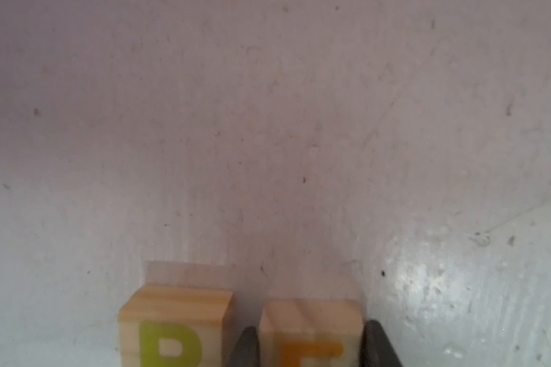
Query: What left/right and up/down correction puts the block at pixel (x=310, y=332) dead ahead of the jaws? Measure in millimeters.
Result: 4 mm right, 11 mm up
